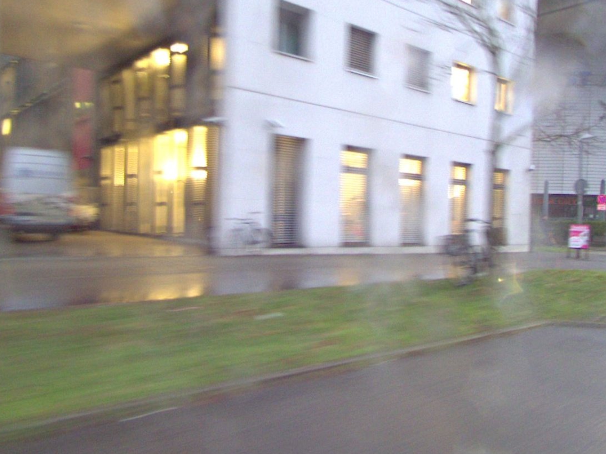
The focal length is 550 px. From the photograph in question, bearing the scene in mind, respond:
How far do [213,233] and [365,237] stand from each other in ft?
17.0

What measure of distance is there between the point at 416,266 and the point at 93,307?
8.73 metres

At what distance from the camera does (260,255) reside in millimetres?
14099

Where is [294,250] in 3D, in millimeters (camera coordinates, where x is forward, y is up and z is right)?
(15079, -605, -242)

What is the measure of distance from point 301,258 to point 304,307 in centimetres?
651

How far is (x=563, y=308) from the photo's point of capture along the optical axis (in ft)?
27.6

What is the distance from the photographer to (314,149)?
15429 mm

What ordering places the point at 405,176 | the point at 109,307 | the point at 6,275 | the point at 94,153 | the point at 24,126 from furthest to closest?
1. the point at 24,126
2. the point at 94,153
3. the point at 405,176
4. the point at 6,275
5. the point at 109,307

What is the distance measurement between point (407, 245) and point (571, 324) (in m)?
10.5

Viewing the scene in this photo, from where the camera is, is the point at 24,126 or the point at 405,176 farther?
the point at 24,126

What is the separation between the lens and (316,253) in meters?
15.2

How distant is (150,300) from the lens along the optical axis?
679 cm

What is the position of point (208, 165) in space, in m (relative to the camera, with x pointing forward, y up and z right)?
(17.48, 1.91, -3.05)

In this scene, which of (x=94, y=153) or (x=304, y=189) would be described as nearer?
(x=304, y=189)

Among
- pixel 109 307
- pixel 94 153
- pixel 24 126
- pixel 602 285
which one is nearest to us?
pixel 109 307

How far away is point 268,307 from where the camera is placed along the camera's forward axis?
679cm

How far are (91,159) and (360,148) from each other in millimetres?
14058

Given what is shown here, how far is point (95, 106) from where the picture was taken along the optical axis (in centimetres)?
2482

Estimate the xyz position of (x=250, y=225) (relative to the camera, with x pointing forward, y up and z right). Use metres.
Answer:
(14.10, 0.04, -1.34)

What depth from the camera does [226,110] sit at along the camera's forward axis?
13720 millimetres

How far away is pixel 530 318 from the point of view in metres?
7.71

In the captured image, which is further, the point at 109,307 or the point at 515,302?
the point at 515,302

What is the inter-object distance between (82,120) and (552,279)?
22.5m
